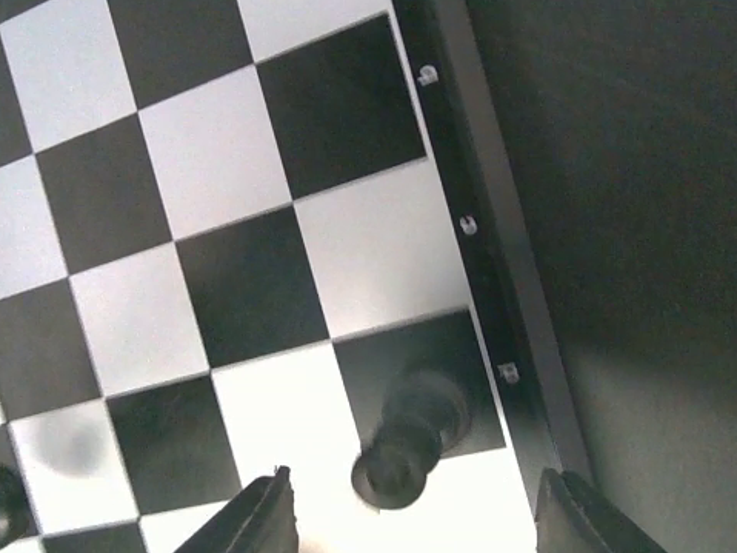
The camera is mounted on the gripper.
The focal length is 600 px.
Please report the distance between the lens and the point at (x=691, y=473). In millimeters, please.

The distance from the camera to the point at (x=691, y=473) is 128 millimeters.

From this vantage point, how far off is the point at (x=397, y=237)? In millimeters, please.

Seen from the camera, the point at (x=397, y=237) lies at a depth of 128 millimeters.

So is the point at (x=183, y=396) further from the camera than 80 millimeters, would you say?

Yes.

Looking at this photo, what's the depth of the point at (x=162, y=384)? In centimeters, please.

The distance from the camera to the point at (x=162, y=384) is 14.7 centimeters.

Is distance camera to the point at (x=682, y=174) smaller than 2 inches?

No.

